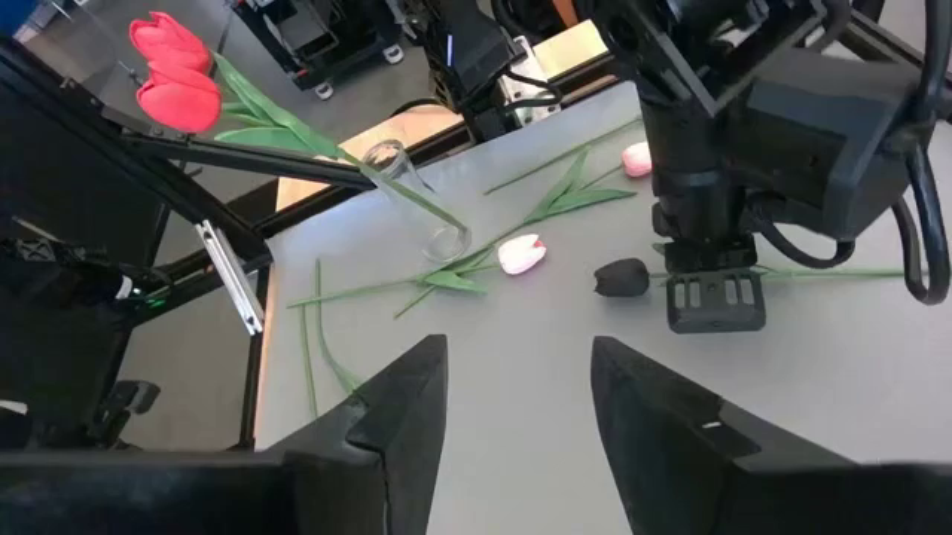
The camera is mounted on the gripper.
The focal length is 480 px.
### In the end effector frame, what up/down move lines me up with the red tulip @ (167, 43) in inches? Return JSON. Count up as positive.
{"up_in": 3.4}

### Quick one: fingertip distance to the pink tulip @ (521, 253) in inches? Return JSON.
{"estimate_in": 14.5}

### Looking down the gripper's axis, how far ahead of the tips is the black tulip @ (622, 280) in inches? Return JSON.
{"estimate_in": 11.4}

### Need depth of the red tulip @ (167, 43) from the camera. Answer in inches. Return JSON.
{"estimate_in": 12.6}

